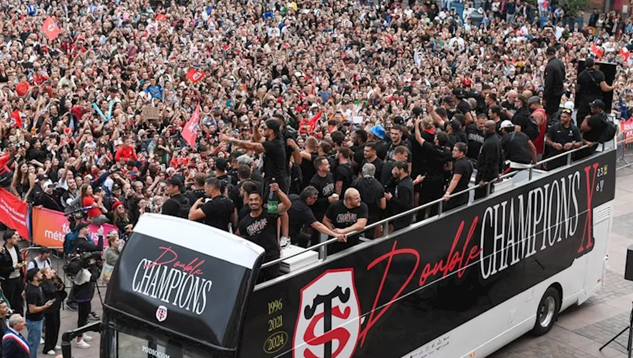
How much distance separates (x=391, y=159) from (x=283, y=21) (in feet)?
76.5

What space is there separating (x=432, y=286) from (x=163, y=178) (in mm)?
7803

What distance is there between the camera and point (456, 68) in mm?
32429

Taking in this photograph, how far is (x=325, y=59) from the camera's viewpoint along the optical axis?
31.3 m

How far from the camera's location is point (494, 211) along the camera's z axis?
13.6 meters

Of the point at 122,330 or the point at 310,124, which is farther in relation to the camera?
the point at 310,124

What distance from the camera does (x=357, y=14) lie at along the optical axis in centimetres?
3851

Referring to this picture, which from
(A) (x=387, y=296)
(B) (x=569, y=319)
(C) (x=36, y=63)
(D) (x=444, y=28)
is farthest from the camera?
(D) (x=444, y=28)

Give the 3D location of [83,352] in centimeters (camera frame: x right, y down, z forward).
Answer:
(-363, 269, 1489)

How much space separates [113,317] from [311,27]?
91.2 ft

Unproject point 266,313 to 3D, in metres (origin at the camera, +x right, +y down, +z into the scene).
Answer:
(-0.53, 1.41, 10.02)

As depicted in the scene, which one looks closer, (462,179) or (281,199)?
(281,199)

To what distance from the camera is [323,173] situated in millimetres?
12555

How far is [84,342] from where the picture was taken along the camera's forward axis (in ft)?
49.6

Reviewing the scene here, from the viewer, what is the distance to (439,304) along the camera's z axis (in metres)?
12.9

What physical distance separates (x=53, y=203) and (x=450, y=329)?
853cm

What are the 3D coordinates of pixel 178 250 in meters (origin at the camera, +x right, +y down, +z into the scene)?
(-1.43, 0.74, 9.94)

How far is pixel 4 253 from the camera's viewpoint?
587 inches

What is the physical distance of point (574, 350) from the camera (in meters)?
15.6

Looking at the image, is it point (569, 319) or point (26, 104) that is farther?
point (26, 104)

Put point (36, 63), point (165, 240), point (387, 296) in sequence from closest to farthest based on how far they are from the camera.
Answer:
point (165, 240), point (387, 296), point (36, 63)

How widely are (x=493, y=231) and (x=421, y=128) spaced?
1850mm

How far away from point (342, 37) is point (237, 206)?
78.2ft
